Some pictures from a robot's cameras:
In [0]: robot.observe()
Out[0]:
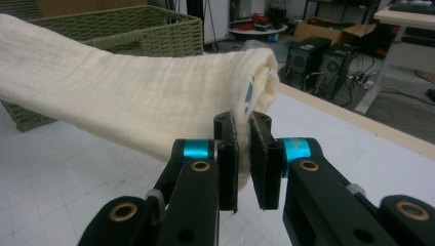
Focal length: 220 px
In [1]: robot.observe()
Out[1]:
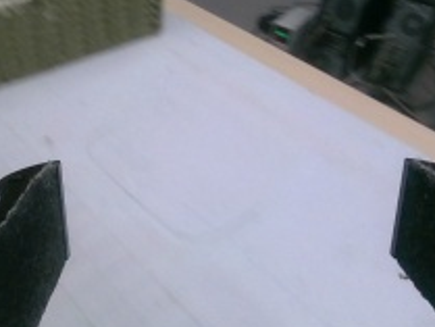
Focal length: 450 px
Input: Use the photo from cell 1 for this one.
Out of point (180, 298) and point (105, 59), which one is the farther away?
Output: point (105, 59)
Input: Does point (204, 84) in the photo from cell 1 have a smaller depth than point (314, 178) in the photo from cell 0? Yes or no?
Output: no
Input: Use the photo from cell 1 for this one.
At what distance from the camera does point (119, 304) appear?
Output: 267mm
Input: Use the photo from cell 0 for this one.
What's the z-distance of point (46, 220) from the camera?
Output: 241mm
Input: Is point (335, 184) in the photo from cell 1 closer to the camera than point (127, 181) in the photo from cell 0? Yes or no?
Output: no
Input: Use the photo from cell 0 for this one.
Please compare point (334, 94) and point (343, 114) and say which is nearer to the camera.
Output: point (343, 114)
